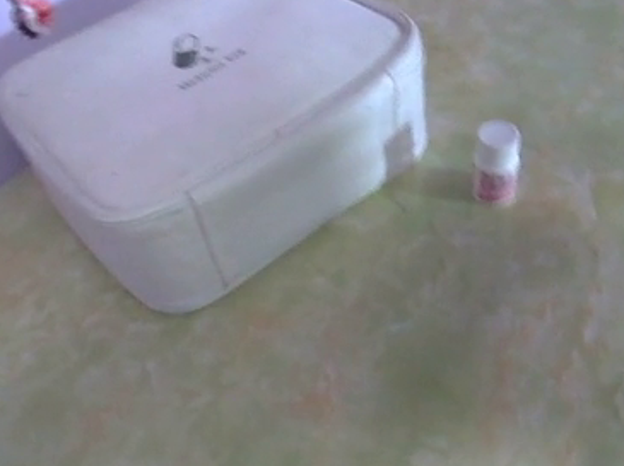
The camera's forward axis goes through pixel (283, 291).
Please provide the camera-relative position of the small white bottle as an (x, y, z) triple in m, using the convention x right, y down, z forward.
(0.135, -0.097, 0.423)
